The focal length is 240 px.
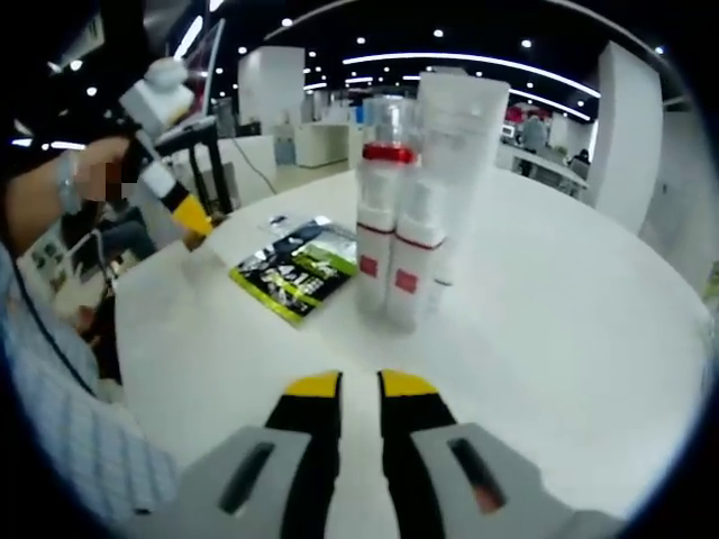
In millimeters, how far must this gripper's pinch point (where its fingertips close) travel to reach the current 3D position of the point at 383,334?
62

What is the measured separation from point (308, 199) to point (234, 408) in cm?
37.2

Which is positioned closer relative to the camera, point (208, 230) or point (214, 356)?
point (214, 356)

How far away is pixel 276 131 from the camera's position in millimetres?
3228

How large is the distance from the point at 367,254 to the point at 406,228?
0.037m

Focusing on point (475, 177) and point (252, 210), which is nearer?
point (475, 177)

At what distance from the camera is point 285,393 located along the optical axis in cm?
8.3

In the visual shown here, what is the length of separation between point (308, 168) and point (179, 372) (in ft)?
11.540

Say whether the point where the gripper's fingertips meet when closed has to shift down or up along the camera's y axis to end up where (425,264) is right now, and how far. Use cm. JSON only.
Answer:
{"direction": "up", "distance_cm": 5.7}

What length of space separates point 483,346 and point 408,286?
0.309ft

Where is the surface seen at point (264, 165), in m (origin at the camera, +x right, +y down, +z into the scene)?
(-0.837, -0.891, 1.805)

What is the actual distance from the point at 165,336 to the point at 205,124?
15.81 inches

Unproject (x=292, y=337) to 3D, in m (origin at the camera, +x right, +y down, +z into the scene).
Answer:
(-0.056, 0.058, 0.184)

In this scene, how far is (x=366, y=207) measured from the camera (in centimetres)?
14.9

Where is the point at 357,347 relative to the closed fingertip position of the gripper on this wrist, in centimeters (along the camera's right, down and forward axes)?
(-1.3, 0.8, 5.1)

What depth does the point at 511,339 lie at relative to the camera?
17.7cm

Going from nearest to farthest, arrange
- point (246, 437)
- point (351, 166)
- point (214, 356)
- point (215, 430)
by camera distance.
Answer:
1. point (246, 437)
2. point (215, 430)
3. point (214, 356)
4. point (351, 166)

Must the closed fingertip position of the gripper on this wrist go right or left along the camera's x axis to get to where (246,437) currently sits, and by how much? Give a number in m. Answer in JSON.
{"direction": "left", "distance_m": 0.047}

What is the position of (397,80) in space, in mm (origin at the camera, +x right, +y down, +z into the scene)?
(838, -4253, 4054)

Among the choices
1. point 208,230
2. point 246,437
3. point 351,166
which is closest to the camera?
point 246,437

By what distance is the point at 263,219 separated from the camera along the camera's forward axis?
0.356m

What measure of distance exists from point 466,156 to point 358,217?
0.269ft

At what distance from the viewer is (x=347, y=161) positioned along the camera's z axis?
11.323ft

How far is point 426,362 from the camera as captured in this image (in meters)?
0.166

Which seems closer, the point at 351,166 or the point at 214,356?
the point at 214,356

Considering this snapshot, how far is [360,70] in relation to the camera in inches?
158.43

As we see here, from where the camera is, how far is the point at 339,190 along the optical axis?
0.456 m
